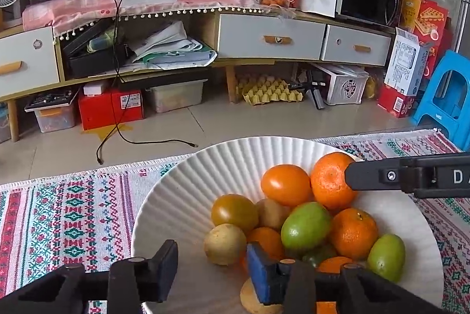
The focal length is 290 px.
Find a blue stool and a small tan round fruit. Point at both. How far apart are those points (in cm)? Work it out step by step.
Blue stool: pixel (442, 110), depth ≈ 111.0 cm
Small tan round fruit: pixel (226, 242), depth ≈ 16.8 cm
Gap in the image plane ≈ 124.4 cm
Depth gap = 111.0 - 16.8 = 94.2 cm
Distance = sqrt(gap in the image plane^2 + depth gap^2) = sqrt(124.4^2 + 94.2^2) = 156.0 cm
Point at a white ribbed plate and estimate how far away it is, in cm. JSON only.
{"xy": [176, 209], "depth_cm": 19.7}
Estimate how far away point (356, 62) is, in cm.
116.8
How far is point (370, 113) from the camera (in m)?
1.225
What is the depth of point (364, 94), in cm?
131.9
